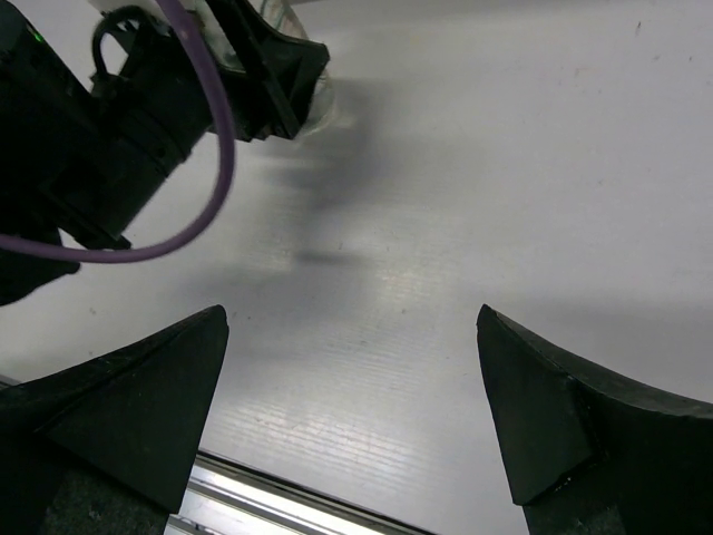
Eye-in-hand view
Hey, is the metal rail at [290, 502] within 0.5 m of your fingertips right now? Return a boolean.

true

